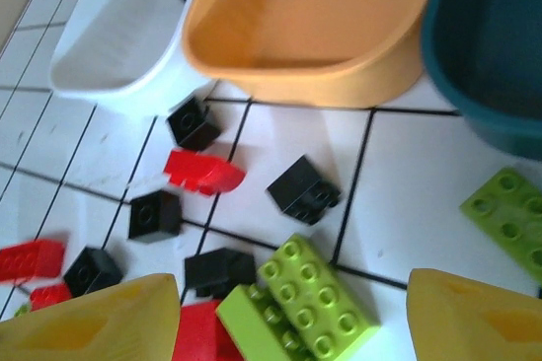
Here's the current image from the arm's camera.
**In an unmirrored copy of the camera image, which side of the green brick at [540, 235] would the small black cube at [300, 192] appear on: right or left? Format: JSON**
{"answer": "left"}

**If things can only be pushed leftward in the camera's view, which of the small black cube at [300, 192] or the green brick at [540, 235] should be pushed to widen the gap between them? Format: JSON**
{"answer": "the small black cube"}

